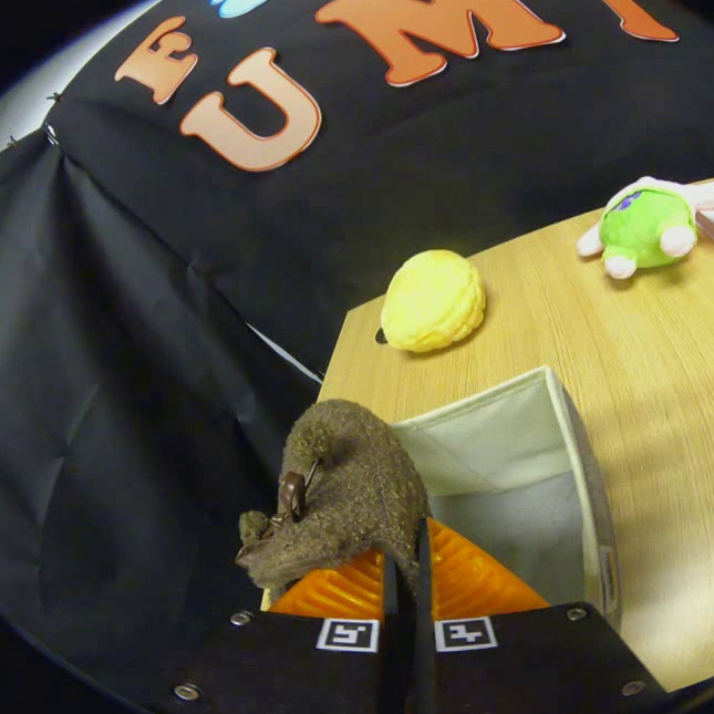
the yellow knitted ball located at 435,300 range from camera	17.7in.
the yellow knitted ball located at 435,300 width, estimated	5.6in.
